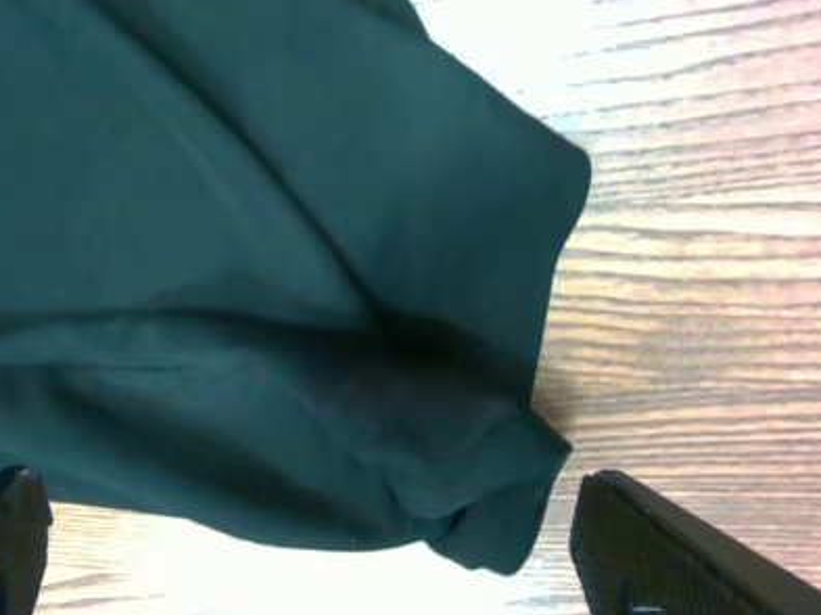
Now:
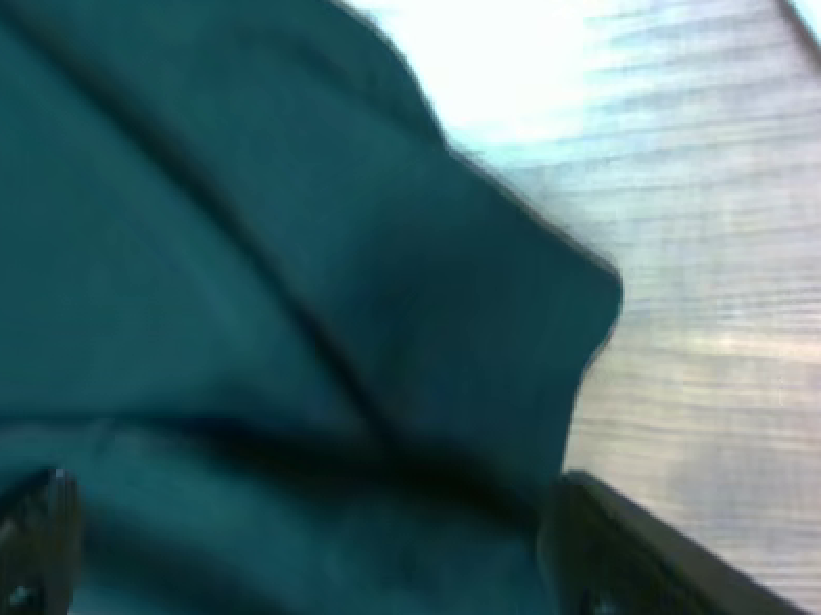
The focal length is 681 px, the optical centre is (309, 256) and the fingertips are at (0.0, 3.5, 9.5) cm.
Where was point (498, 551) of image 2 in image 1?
[485, 408]
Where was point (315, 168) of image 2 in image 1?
[312, 71]
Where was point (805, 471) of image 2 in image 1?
[760, 335]
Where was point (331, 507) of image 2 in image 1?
[332, 380]
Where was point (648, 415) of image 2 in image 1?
[618, 289]
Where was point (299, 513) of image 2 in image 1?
[303, 387]
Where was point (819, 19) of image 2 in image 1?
out of view
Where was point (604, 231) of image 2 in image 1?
[575, 120]
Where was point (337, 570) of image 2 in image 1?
[338, 431]
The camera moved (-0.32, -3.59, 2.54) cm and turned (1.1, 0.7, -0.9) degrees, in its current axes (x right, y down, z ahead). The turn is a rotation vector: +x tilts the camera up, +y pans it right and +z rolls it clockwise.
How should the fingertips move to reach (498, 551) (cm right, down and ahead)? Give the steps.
Same point in image 1: (485, 408)
Lens distortion: small
With the camera's turn undone = (485, 408) rotated by (-1.1, -0.7, 0.9) degrees = (474, 424)
Parallax in y = 424 − 551 = -127 px
Pixels from centre = 424 − 256 = 168 px
Depth = (focal length × move down − pixels from centre × move ahead) / parallax = (681 × (-3.59) − 168 × 2.54) / (-127) = (-2444.79 − 426.72) / (-127) = -2871.51 / (-127) = 22.6 cm
Right of the camera = (x − centre x) × depth / focal length = (498 − 309) × 22.6 / 681 = 6.3 cm
Down from the camera = (y − centre y) × depth / focal length = (551 − 256) × 22.6 / 681 = 9.8 cm
Offset = (right, down, depth) − fingertips = (6.3, 9.8, 22.6) − (0.0, 3.5, 9.5) = (6.3, 6.3, 13.1) cm
Is that point where the fingertips would close? no
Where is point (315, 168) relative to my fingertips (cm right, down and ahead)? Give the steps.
Same point in image 1: (312, 71)
Lens distortion: small
With the camera's turn undone = (312, 71) rotated by (-1.1, -0.7, 0.9) degrees = (306, 85)
Parallax in y = 85 − 168 = -83 px
Pixels from centre = 85 − 256 = -171 px
Depth = (focal length × move down − pixels from centre × move ahead) / parallax = (681 × (-3.59) − (-171) × 2.54) / (-83) = (-2444.79 − (-434.34)) / (-83) = -2010.45 / (-83) = 24.2 cm
Right of the camera = (x − centre x) × depth / focal length = (315 − 309) × 24.2 / 681 = 0.2 cm
Down from the camera = (y − centre y) × depth / focal length = (168 − 256) × 24.2 / 681 = -3.1 cm
Offset = (right, down, depth) − fingertips = (0.2, -3.1, 24.2) − (0.0, 3.5, 9.5) = (0.2, -6.6, 14.7) cm
Is that point where the fingertips would close? no
